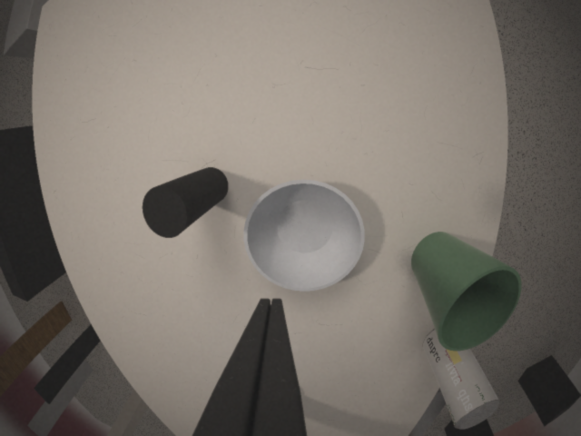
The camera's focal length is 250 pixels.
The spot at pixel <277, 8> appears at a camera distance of 7 inches.
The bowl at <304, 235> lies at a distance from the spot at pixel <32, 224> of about 58 inches.
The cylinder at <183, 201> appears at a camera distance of 6 inches.
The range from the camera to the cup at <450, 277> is 6 inches.
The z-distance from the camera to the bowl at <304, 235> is 9 inches.
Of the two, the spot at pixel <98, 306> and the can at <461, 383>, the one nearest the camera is the can at <461, 383>.
